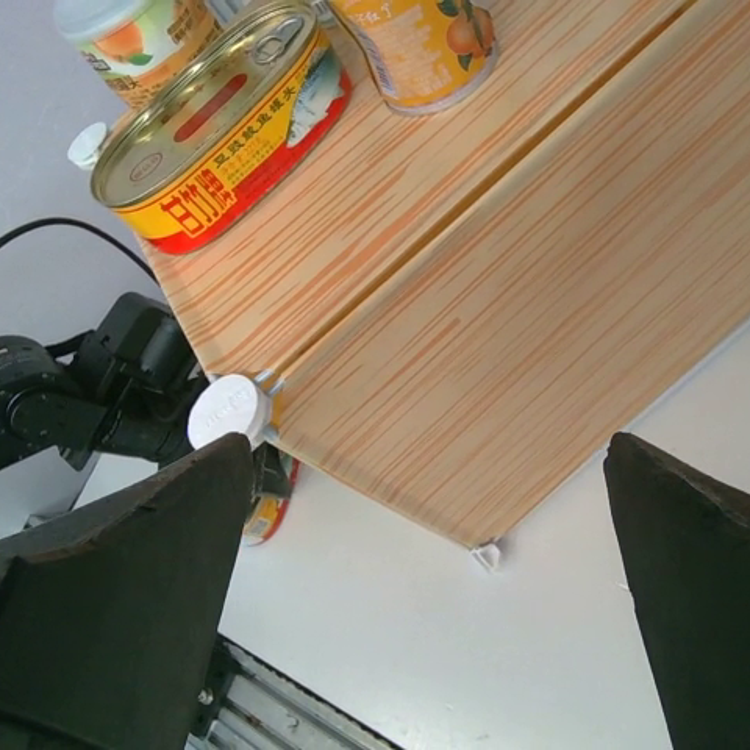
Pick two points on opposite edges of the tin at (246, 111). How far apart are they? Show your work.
Physical size ≈ 13.7 cm
Opposite edges: (129, 223), (326, 36)
Size in pixels = √((326 − 129)² + (223 − 36)²) = 272 px
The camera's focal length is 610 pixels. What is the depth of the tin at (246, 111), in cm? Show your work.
Depth = focal length × physical size / size in pixels = 610 × 13.7 / 272 = 30.7 cm
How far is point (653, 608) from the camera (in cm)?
11.7
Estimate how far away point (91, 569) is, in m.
0.078
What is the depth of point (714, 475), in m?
0.464
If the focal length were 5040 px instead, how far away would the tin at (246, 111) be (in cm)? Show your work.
Depth = focal length × physical size / size in pixels = 5040 × 13.7 / 272 = 253.9 cm
